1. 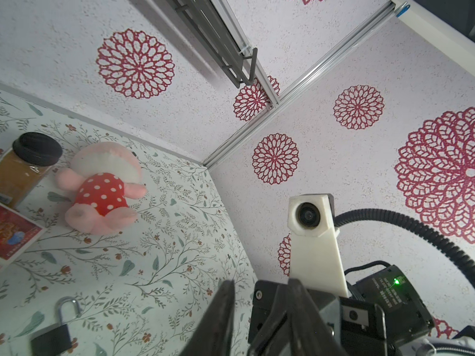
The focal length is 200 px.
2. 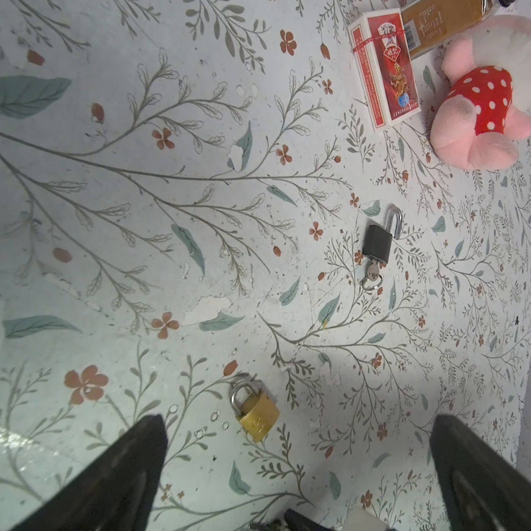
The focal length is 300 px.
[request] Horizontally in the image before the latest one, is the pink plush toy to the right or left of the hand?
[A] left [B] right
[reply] [A] left
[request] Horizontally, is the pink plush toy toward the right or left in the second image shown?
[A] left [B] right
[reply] [B] right
